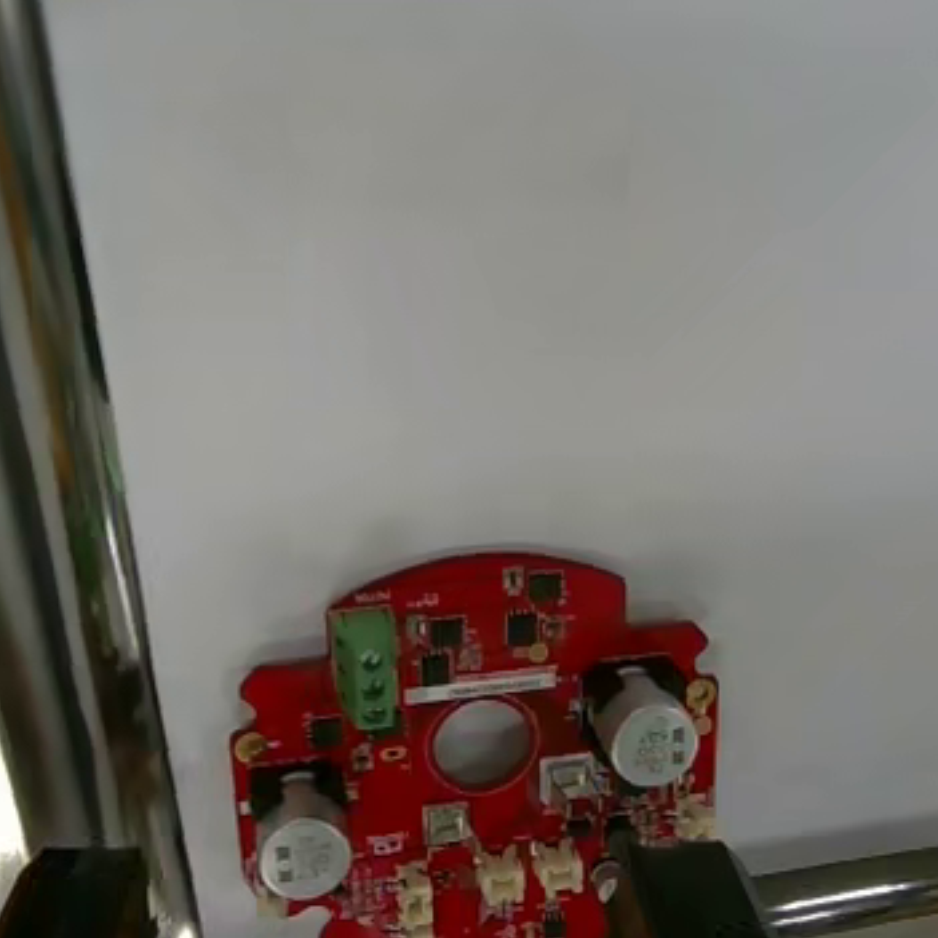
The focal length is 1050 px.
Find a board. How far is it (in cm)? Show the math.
Pixel: (479, 770)
Opposite edges: (235, 801), (717, 740)
Size in pixels = √((717 − 235)² + (801 − 740)²) = 486 px
Physical size ≈ 9.2 cm
Distance = focal length × physical size / size in pixels = 1050 × 9.2 / 486 = 19.9 cm
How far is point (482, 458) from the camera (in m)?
0.178
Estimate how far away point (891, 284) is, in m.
0.179
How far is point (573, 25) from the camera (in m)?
0.156
